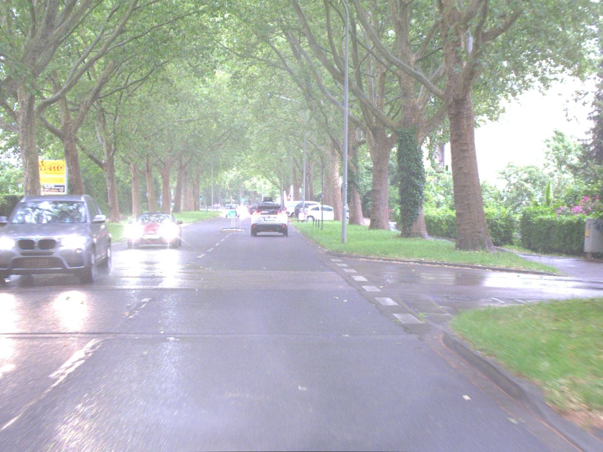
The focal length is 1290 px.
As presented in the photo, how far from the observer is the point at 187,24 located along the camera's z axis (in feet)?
231

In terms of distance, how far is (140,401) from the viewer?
9833 millimetres

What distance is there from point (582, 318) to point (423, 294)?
18.7ft

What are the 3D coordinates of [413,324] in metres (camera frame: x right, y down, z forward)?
(1.39, 1.21, 15.99)

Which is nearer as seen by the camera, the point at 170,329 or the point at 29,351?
the point at 29,351

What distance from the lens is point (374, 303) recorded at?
19537 millimetres

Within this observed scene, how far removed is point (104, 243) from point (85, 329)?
950 centimetres

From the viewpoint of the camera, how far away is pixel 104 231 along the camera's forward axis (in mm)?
24066

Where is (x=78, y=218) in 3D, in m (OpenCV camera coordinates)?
(-4.16, -0.14, 24.06)

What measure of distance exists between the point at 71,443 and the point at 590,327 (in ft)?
26.4

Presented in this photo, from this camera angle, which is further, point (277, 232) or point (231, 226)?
point (231, 226)

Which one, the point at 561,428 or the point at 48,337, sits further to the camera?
the point at 48,337

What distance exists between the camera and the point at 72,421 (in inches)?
344

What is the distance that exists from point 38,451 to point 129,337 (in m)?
6.32

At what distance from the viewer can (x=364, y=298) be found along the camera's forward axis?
2030 cm

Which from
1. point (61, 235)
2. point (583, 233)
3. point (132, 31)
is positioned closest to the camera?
point (61, 235)

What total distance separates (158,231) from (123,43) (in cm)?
1717

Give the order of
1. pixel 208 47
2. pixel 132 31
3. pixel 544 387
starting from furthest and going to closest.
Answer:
1. pixel 208 47
2. pixel 132 31
3. pixel 544 387

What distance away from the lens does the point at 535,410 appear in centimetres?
959

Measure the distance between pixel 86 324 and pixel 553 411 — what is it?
7.71 meters

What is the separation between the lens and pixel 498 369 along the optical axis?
11.3 metres

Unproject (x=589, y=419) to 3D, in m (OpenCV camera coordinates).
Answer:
(1.99, 1.33, 8.95)

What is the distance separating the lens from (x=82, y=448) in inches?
313
